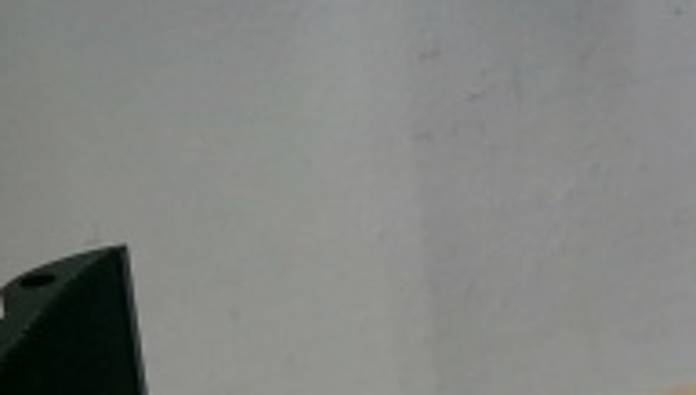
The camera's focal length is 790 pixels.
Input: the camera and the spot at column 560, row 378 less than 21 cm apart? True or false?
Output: false
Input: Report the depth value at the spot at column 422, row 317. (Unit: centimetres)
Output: 28.4 cm
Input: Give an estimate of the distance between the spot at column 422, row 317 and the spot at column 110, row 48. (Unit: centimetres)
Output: 13.9 cm
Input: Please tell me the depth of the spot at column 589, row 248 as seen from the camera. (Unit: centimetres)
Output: 27.8 cm
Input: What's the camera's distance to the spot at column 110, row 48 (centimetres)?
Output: 25.8 cm
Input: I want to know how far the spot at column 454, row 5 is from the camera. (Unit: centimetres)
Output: 25.5 cm
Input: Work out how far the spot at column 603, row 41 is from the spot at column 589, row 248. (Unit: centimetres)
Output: 7.3 cm
